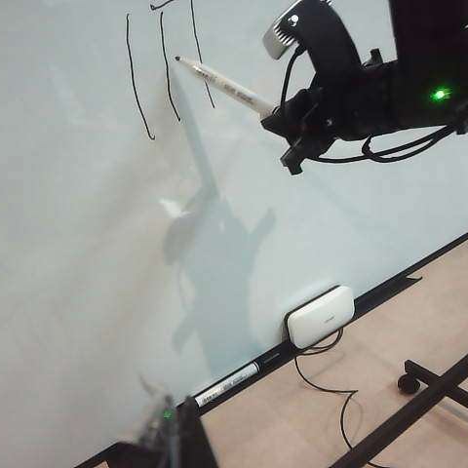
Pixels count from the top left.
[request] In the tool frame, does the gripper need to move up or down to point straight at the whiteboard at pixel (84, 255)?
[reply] down
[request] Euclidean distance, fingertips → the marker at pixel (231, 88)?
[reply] 43.5 cm
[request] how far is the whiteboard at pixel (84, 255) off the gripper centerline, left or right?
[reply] left: 15.0 cm
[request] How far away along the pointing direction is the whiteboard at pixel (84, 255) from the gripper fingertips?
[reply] 36.9 cm
